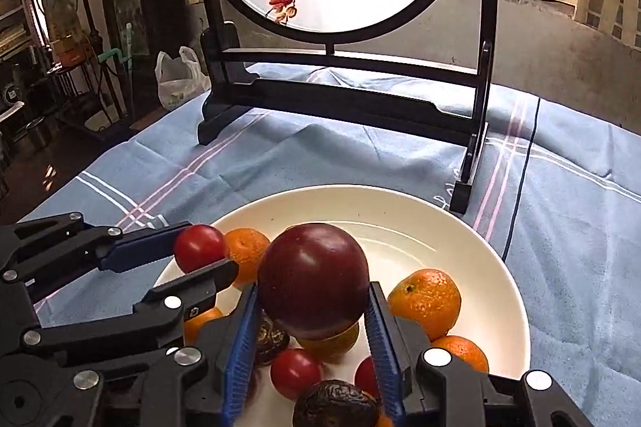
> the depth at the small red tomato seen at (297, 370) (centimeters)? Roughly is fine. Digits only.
18
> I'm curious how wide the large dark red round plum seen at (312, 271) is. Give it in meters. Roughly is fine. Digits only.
0.04
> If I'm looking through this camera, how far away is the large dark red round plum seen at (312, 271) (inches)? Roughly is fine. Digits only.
4
